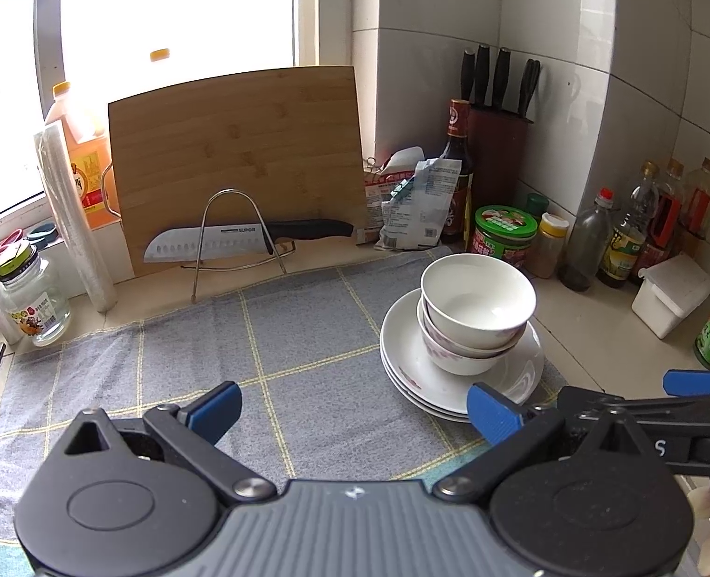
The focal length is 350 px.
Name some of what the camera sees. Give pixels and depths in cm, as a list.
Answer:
- knife (247, 234): 45.4 cm
- bamboo cutting board (237, 162): 42.8 cm
- grey checked cloth (265, 353): 39.6 cm

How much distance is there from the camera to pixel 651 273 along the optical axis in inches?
16.31

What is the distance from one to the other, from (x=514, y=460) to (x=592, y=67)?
0.570 metres

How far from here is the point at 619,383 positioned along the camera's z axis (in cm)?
35.0

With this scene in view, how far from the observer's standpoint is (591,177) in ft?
1.435

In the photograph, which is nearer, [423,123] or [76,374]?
[76,374]

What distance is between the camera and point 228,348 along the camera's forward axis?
1.309ft

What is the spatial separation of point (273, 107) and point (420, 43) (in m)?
0.276

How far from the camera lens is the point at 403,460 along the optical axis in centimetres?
29.4

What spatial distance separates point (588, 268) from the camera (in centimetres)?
47.0

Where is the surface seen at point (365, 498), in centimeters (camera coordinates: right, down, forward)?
(0.2, 3.7, 5.4)

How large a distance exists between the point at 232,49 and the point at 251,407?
604mm

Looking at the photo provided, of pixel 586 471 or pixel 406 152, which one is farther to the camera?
pixel 406 152

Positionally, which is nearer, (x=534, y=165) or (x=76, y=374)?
(x=76, y=374)

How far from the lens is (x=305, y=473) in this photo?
0.929 feet

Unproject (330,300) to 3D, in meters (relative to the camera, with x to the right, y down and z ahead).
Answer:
(-0.033, 0.016, 0.467)

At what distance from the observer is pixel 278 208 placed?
0.468 m

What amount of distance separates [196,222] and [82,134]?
0.824 feet
